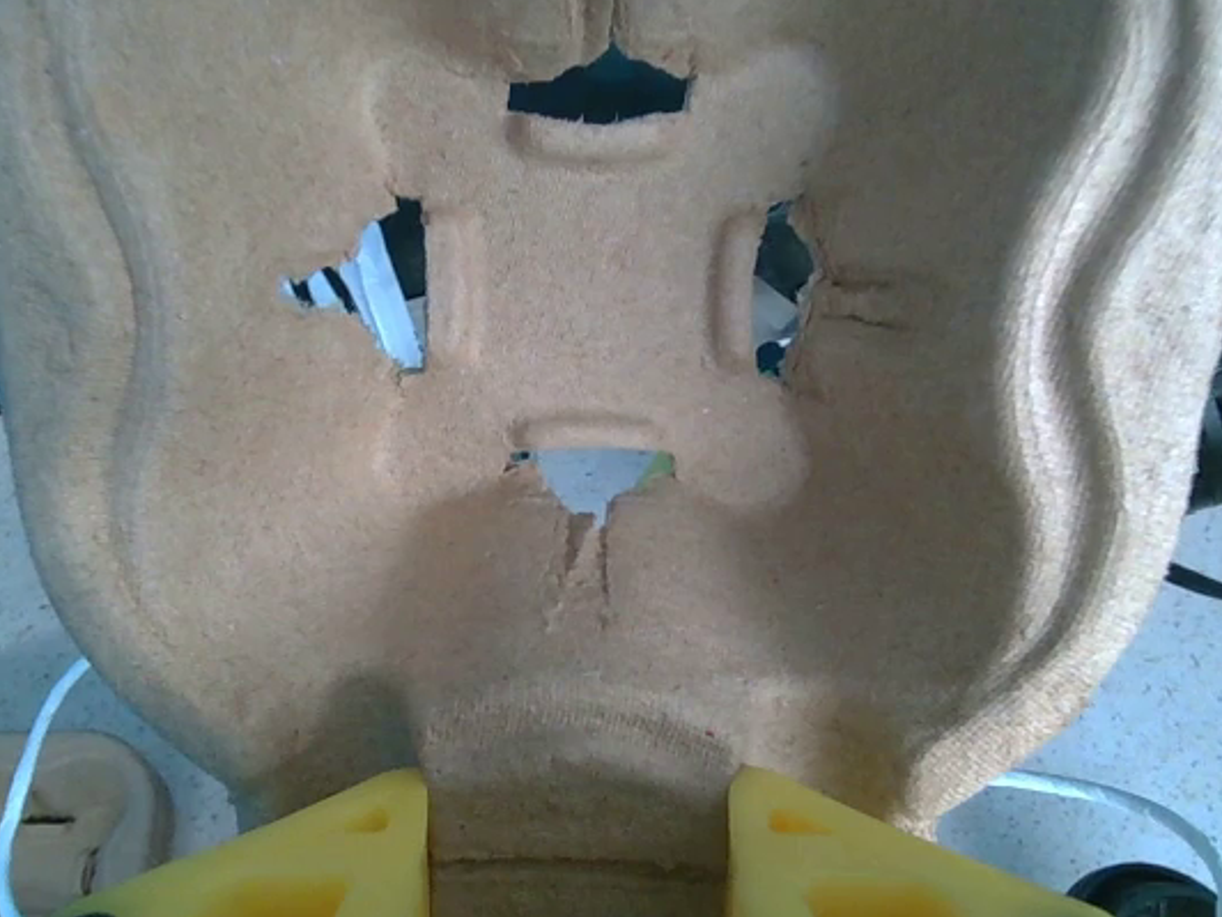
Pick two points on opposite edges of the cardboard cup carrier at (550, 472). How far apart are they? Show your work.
Actual size: about 10.2 cm
Endpoints: (14, 472), (1188, 472)
Apparent size = 1188 - 14 = 1174 px
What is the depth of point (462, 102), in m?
0.105
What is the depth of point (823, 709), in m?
0.088
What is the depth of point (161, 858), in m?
0.378
